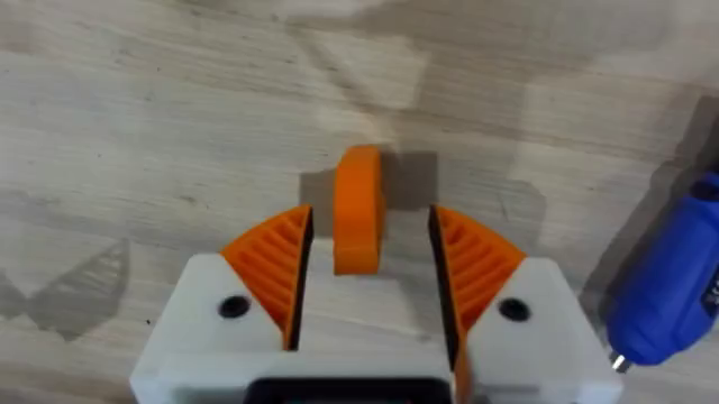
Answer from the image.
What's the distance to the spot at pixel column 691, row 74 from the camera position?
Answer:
0.223 m
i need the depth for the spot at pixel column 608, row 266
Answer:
0.262 m
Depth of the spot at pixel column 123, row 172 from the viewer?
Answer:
0.266 m
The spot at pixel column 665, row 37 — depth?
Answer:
0.219 m
